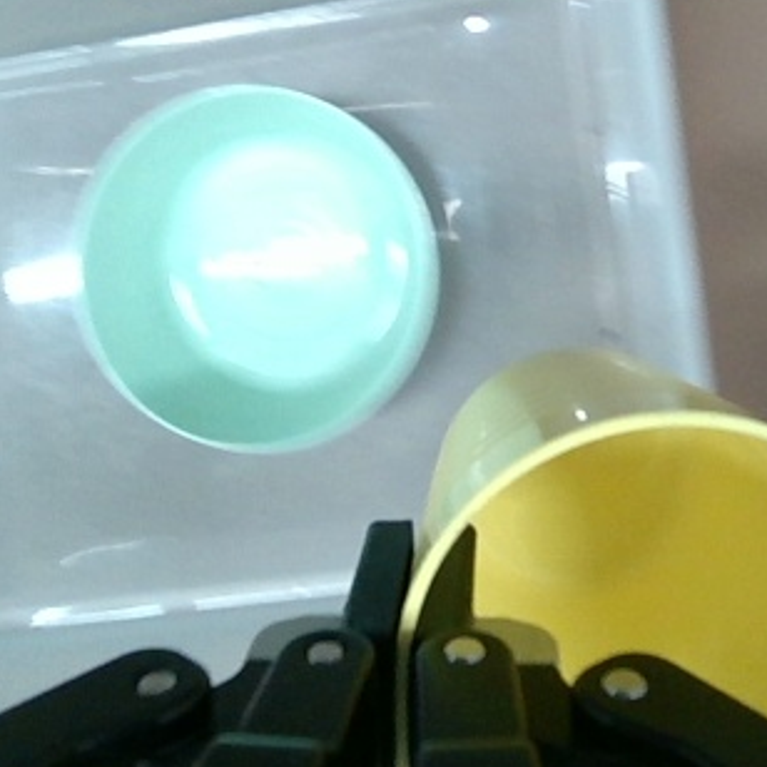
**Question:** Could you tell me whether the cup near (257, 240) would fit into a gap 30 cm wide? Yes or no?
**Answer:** Yes

